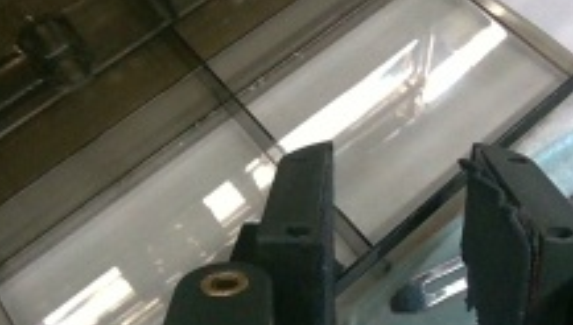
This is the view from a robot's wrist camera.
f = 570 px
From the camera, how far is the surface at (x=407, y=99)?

About 5.9 inches

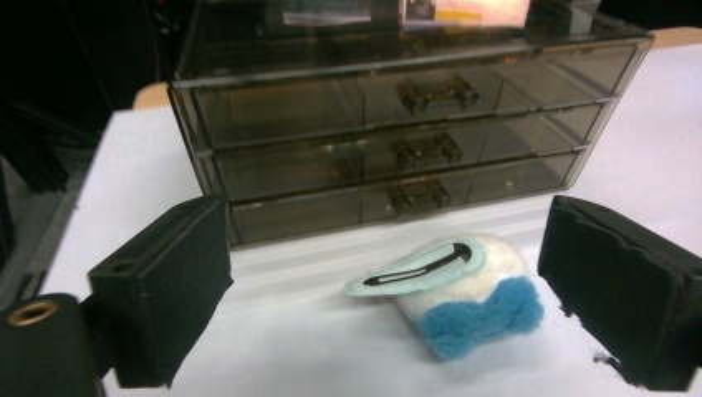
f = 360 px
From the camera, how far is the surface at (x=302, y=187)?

About 7.6 inches

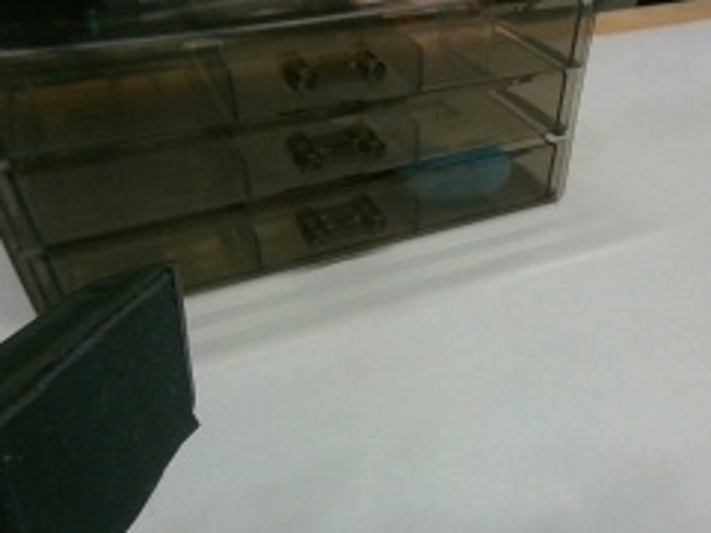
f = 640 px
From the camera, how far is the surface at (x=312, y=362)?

About 9.4 inches

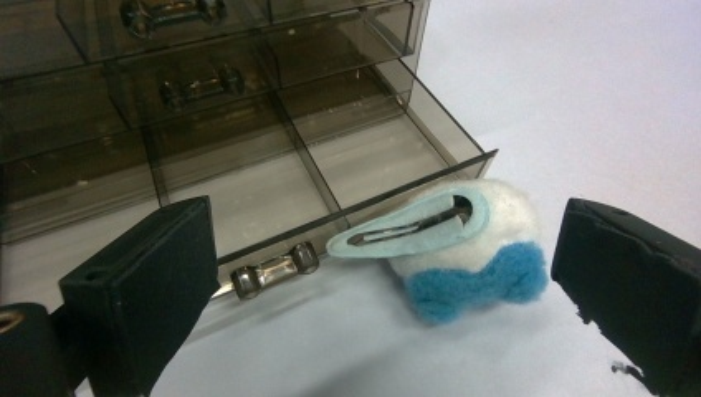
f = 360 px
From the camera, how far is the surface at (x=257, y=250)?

About 5.3 inches

